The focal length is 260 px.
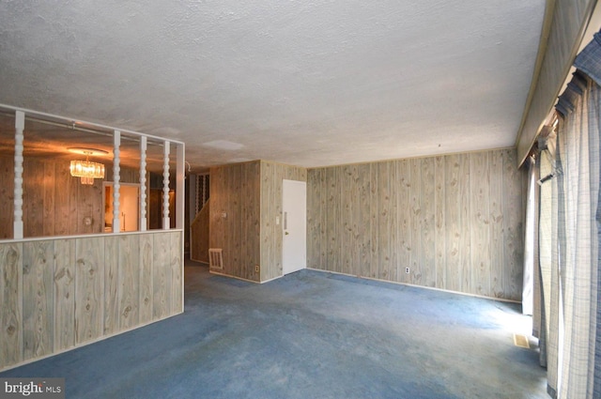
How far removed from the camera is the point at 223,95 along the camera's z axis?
2221 millimetres

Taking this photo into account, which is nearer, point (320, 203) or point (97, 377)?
point (97, 377)

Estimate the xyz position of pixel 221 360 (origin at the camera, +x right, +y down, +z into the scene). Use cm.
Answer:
(-79, 160, 255)

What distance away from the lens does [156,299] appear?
11.5 feet

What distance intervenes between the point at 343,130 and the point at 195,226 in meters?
5.76

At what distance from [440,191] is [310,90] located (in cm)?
373

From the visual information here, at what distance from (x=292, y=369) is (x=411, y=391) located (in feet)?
3.43

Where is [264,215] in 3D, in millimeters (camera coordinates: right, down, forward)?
(-749, 331, 5297)

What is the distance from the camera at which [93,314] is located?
116 inches

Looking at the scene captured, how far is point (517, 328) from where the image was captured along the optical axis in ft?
10.8

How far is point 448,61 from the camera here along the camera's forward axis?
5.56 feet

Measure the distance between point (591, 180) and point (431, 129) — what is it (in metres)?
2.09

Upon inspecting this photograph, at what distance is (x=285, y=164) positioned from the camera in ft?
19.4

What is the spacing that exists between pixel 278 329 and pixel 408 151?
140 inches

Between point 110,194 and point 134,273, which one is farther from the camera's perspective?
point 110,194

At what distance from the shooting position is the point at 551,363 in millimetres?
2092

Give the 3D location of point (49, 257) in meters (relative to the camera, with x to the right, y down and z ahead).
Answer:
(-2.63, 0.61, 2.68)

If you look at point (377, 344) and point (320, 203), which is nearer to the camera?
point (377, 344)

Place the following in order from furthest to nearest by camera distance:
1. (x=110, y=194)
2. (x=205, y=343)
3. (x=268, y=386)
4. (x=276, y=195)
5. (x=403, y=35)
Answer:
(x=110, y=194)
(x=276, y=195)
(x=205, y=343)
(x=268, y=386)
(x=403, y=35)

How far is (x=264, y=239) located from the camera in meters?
5.27

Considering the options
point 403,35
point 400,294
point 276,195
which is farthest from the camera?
point 276,195

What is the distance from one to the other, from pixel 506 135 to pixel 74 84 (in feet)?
16.0

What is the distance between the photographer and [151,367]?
244 cm
